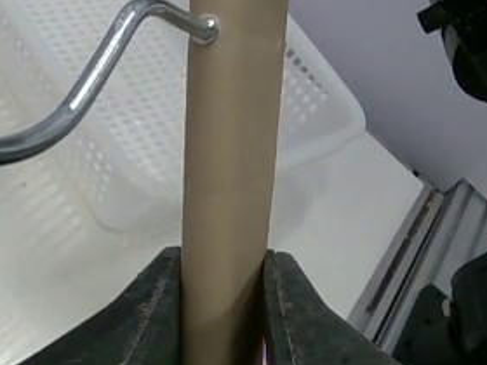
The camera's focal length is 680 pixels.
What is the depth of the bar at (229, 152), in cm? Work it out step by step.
Real size ≈ 1.7 cm
Endpoints: (185, 151), (276, 155)
Size in the image = √((276 − 185)² + (155 − 151)²) = 91 px
Distance = focal length × real size / size in the image = 680 × 1.7 / 91 = 12.7 cm
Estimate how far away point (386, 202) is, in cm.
72.4
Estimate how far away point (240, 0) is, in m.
0.120
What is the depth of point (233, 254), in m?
0.127
